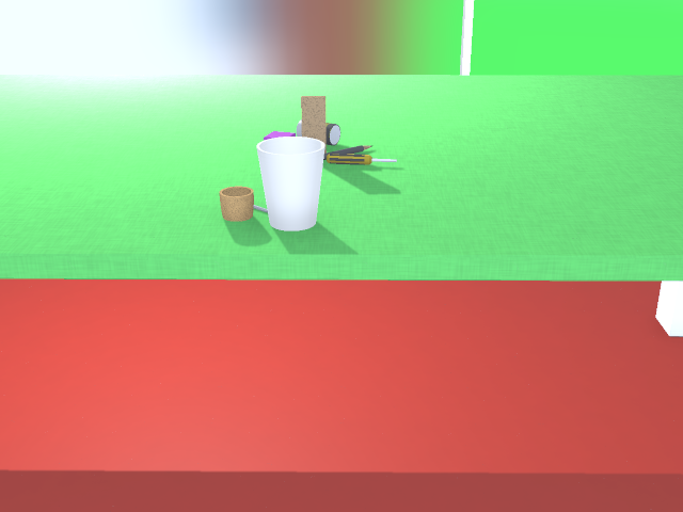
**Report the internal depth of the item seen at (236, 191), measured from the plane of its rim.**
3 centimeters

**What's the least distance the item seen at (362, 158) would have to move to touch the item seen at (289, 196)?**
20 centimeters

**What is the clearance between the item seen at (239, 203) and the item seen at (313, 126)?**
24 centimeters

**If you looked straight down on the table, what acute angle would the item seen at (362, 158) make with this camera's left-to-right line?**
7 degrees

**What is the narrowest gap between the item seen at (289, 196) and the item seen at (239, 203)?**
2 centimeters

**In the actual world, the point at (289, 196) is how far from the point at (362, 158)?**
27 centimeters

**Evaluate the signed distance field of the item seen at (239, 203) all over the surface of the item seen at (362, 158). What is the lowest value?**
21 centimeters

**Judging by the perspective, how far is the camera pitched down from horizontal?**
23 degrees

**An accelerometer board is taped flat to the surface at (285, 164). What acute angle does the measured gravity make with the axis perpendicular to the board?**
83 degrees

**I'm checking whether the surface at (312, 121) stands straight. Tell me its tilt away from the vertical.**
0 degrees

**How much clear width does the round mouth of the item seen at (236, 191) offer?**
3 centimeters

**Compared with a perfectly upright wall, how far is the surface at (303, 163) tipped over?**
7 degrees

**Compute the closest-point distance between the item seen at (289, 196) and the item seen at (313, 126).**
23 centimeters

